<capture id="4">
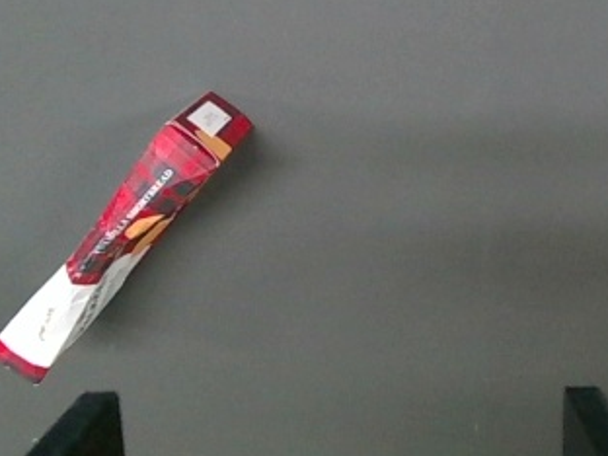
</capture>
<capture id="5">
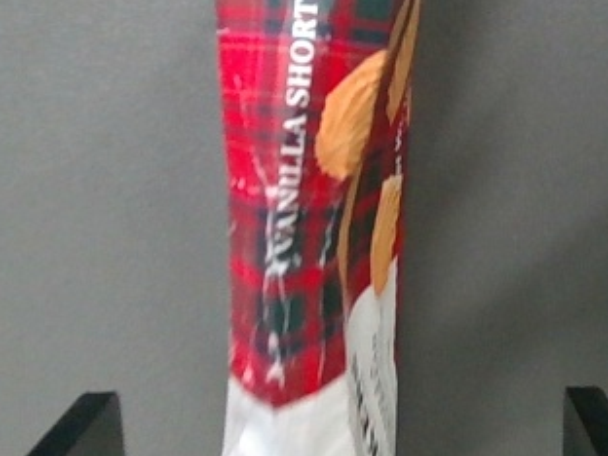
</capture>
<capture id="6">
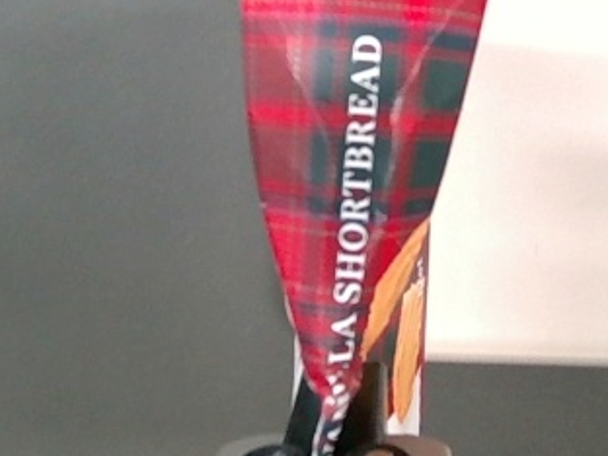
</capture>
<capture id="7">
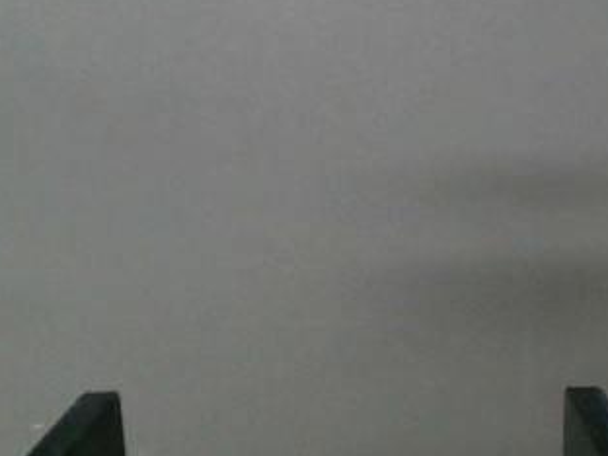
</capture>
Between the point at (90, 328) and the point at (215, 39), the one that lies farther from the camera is the point at (90, 328).
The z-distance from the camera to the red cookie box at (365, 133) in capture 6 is 11.4 cm.
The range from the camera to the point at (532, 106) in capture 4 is 53.9 cm.
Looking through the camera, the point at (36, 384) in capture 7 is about 62.9 cm away.
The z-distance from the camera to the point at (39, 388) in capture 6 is 45.9 cm.
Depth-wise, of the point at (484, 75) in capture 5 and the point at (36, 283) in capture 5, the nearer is the point at (484, 75) in capture 5.
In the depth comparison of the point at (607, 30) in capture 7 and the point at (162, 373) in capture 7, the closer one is the point at (607, 30) in capture 7.
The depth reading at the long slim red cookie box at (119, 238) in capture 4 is 49.3 cm.
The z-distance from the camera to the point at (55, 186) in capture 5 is 26.6 cm.
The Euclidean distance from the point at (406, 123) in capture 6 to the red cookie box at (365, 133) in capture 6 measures 0.6 cm.
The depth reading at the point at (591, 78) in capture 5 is 23.7 cm.
